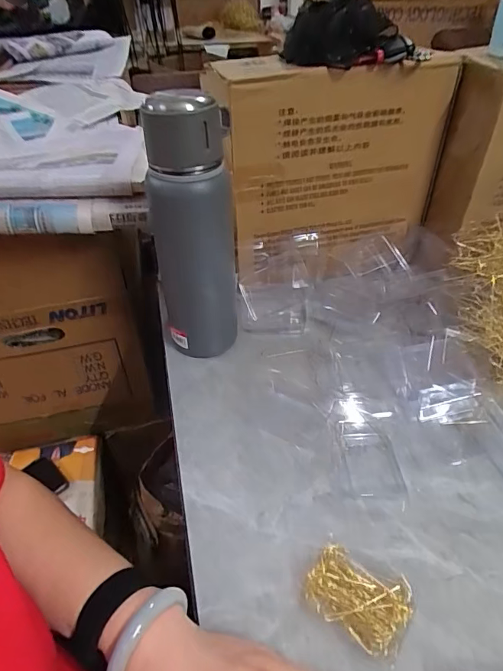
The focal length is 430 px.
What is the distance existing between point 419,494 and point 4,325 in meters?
0.60

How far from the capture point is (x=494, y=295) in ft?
1.48

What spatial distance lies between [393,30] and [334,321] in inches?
13.24

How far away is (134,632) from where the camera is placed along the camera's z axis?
269 mm

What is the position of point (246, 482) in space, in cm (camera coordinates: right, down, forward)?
(-0.5, 13.6, 39.5)

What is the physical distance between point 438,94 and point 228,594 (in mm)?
567

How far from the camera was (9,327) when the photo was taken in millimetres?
637

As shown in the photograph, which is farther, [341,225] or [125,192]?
[341,225]

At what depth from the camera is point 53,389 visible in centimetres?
73.9

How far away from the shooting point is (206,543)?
0.36 m

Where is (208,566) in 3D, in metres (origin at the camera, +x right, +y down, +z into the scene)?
(-0.035, 0.186, 0.343)

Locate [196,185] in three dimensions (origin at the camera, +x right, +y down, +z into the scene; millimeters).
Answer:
(-49, -134, 383)

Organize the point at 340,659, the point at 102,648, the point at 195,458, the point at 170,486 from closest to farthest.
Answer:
the point at 102,648
the point at 340,659
the point at 195,458
the point at 170,486

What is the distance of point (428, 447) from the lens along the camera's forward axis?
0.42 meters

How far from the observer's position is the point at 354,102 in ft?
1.59

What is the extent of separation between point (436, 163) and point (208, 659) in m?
0.58

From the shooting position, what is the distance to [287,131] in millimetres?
492

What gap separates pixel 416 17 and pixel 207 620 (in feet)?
2.71

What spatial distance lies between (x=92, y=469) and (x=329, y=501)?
0.50 m

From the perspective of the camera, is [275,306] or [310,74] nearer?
[310,74]

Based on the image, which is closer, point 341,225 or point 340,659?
point 340,659

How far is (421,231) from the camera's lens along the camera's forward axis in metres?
0.60

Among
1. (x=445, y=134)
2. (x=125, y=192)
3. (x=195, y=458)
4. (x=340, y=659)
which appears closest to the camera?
(x=340, y=659)
